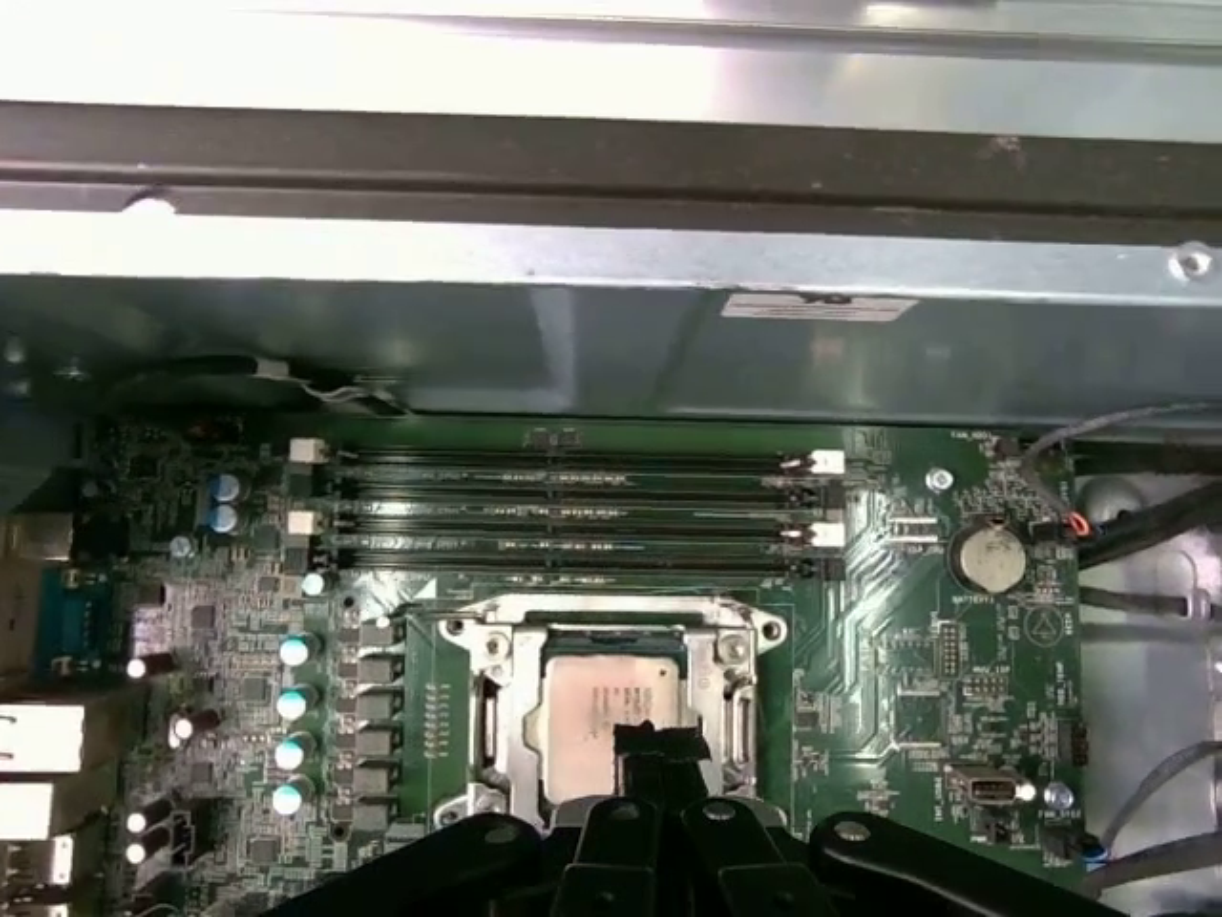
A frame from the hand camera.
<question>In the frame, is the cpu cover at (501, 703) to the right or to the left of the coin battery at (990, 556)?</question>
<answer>Left</answer>
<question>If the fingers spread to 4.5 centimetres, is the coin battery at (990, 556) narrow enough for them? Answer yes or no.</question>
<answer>Yes</answer>
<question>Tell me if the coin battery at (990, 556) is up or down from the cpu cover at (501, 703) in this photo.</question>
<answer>Up</answer>
